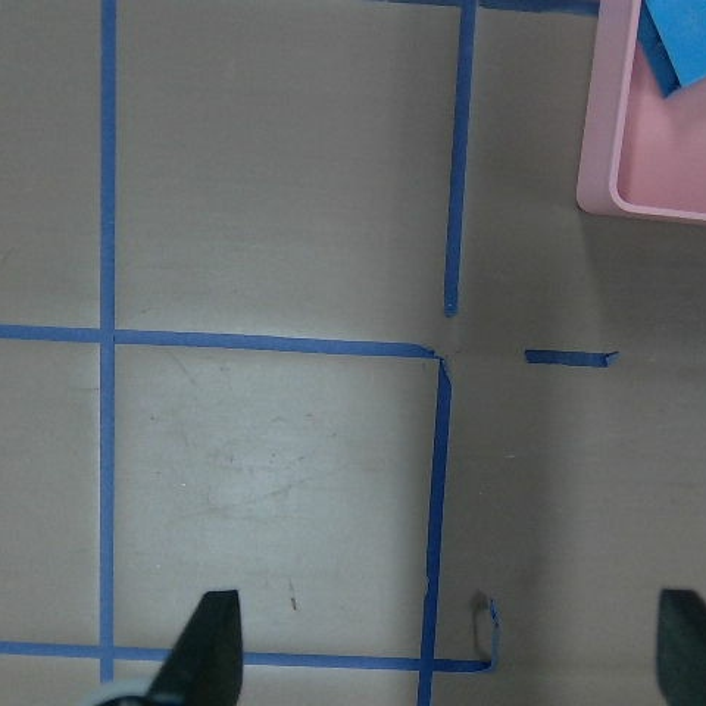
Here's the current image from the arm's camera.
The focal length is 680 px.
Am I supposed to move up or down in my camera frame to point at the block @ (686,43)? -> up
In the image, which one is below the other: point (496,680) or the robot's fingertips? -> point (496,680)
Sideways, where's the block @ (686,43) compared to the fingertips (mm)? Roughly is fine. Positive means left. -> -165
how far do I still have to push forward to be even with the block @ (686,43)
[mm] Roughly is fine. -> 299
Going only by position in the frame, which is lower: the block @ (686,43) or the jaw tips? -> the jaw tips
